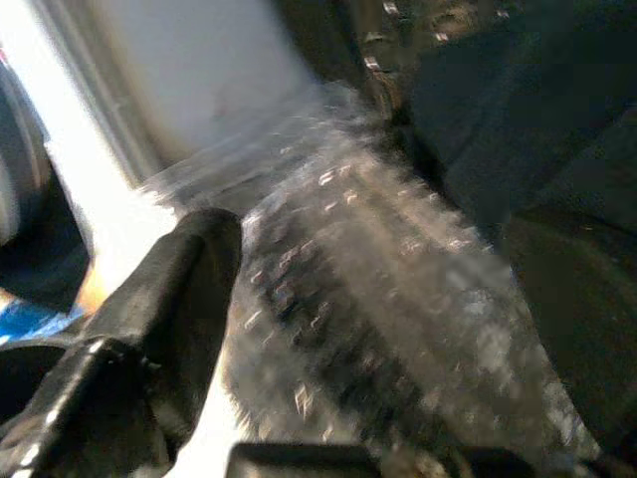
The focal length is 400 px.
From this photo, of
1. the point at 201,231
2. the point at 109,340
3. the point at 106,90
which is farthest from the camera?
the point at 106,90

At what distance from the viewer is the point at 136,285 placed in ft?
0.21

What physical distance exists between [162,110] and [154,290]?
101mm

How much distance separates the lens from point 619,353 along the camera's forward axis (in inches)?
2.64

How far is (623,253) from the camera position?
66 millimetres

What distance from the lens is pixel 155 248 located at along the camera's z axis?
7.2cm

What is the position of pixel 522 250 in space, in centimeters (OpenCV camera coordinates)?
(4.8, 0.4, 9.5)

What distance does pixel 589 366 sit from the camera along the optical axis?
0.07 meters

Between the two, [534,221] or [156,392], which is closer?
[156,392]

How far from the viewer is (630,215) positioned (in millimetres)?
90

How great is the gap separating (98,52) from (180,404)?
0.398 feet

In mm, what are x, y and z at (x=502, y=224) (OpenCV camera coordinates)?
(48, -2, 105)

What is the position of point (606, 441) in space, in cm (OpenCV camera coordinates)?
(4.8, 3.5, 6.7)

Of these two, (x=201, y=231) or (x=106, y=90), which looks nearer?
(x=201, y=231)

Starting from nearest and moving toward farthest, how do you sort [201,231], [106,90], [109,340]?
[109,340], [201,231], [106,90]

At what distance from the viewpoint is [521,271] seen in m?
0.10

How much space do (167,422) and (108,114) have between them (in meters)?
0.11

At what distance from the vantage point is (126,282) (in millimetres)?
65

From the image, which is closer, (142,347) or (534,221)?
(142,347)

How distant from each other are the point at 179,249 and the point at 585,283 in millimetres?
73

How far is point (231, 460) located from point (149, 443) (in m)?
0.02

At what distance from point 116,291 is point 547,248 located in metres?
0.08

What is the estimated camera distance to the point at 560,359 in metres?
0.08
